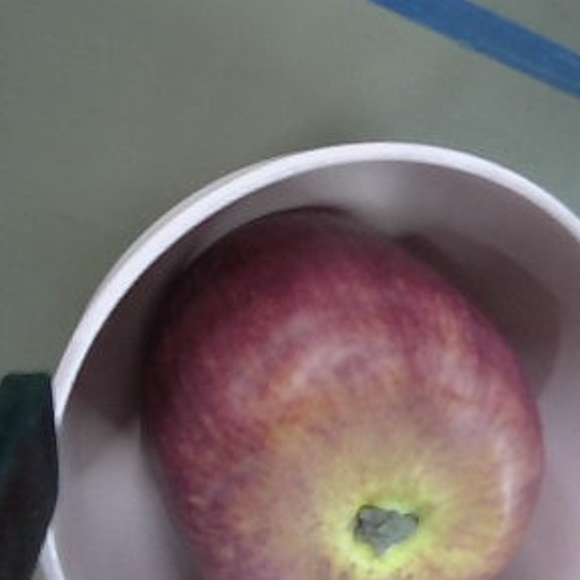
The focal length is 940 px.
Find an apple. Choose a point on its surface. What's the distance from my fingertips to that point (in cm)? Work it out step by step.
Where the fingertips would meet: pixel (334, 404), depth ≈ 15.9 cm
Apple: pixel (341, 425), depth ≈ 16.2 cm
Ahead = object depth − fingertip depth = 16.2 − 15.9 = 0.3 cm
Right of the fingertips ≈ 0.1 cm
Down from the fingertips ≈ 0.4 cm
Straight-line distance = √(ahead² + right² + down²) = √(0.3² + 0.1² + 0.4²) = 0.5 cm
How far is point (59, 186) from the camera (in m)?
0.205
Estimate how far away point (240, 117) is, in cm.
21.2
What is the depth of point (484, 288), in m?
0.205
